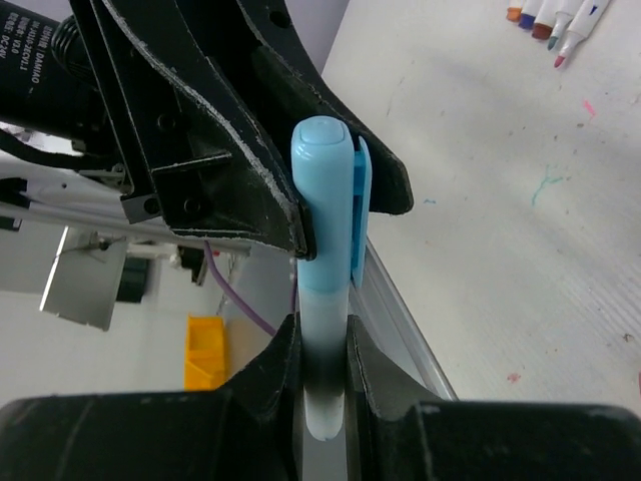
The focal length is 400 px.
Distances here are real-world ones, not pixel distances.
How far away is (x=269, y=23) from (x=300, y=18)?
0.579 m

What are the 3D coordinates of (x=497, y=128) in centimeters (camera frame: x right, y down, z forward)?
(12.4, -8.7, 28.8)

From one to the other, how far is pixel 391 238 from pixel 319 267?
0.976 feet

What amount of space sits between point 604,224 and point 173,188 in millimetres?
215

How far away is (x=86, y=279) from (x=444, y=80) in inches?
39.61

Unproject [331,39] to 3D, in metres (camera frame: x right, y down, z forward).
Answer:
(0.004, -0.346, 0.654)

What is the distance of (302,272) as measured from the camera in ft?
0.339

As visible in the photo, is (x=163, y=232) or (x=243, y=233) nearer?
(x=243, y=233)

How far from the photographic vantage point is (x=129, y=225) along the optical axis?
70.0 centimetres

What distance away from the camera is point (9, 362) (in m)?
2.228

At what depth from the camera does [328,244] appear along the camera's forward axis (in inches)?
3.67

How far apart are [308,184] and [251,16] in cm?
7.5

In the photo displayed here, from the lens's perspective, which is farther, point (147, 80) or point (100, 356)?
point (100, 356)

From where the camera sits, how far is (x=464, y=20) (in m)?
0.342

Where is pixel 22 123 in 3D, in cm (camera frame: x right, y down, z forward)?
(-15.0, -6.0, 19.1)

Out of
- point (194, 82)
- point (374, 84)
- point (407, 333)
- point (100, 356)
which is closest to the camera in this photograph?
point (194, 82)

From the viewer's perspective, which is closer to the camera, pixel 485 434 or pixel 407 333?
pixel 485 434

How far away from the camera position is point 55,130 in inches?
7.81

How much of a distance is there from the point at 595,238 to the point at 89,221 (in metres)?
0.719

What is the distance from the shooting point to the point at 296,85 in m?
0.114

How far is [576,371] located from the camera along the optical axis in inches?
8.25

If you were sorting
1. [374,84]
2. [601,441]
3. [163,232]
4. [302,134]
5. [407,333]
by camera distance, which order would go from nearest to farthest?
[601,441], [302,134], [407,333], [374,84], [163,232]

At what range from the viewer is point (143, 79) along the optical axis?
12.9 centimetres
